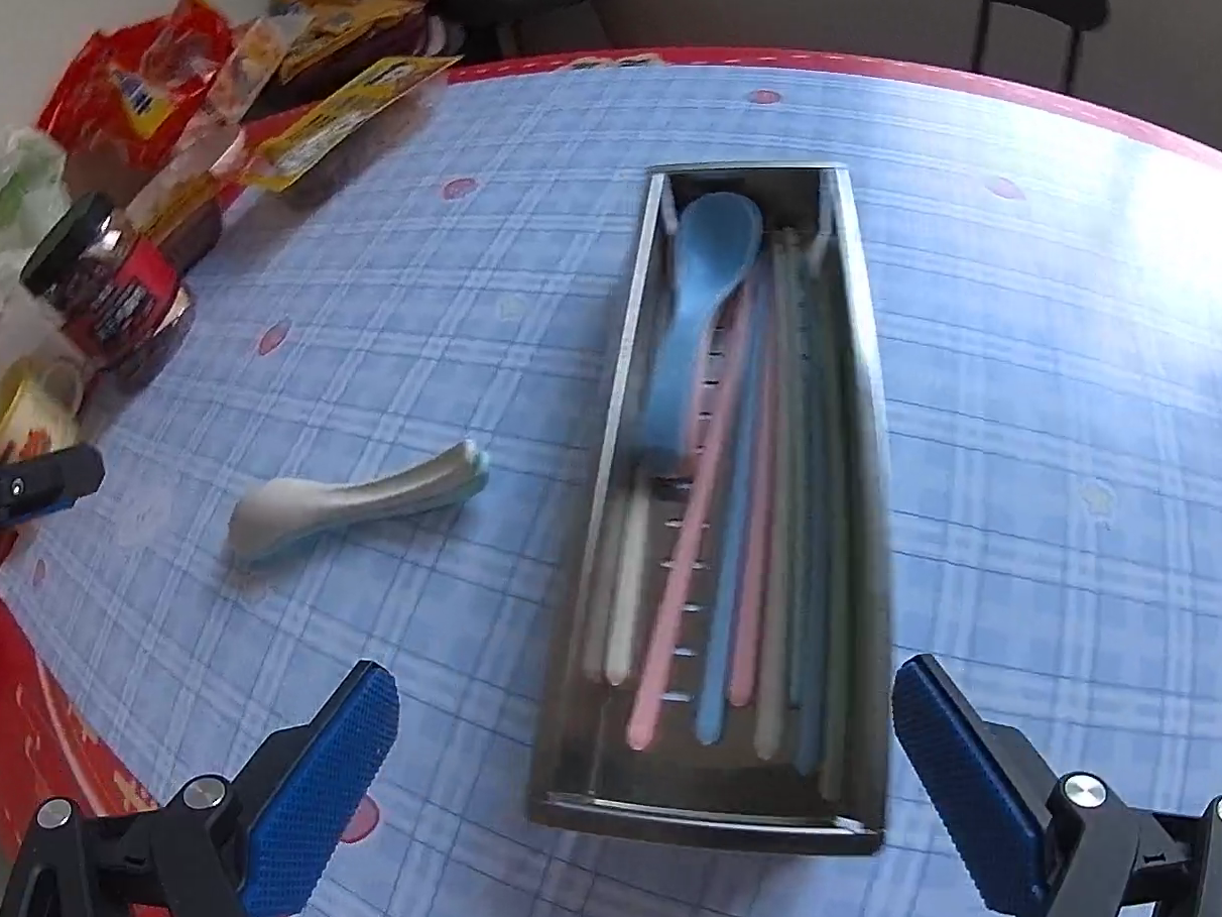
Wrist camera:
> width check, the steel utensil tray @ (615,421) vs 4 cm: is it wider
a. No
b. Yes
b. Yes
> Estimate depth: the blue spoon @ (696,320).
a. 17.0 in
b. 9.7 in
b. 9.7 in
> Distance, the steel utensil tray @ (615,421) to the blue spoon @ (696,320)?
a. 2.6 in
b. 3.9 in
a. 2.6 in
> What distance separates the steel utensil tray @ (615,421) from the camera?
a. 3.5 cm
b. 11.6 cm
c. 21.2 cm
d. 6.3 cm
c. 21.2 cm
